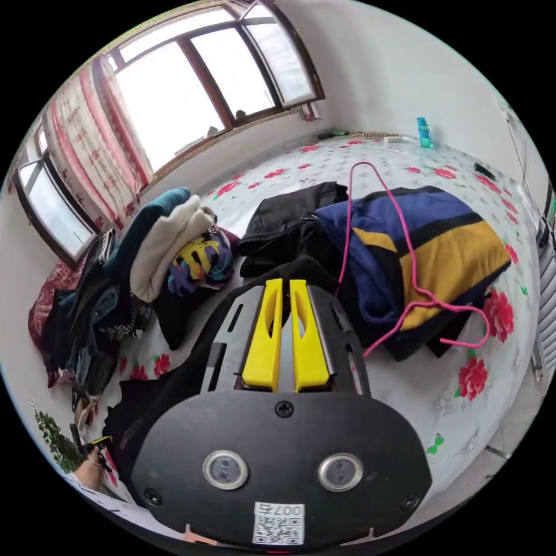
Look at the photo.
(1) depth check: pixel (395, 355) beyond pixel (242, 212)? Write 1 for yes and 0 for no.
Solution: 0
(2) Pixel (267, 190) to pixel (247, 164), how far? No need to be exact. Reply in plain English.
Solution: Around 761 mm, point to point.
(3) Say the depth of pixel (247, 164). No need to be exact. Reply in plain English.
Solution: 1154 mm, roughly.
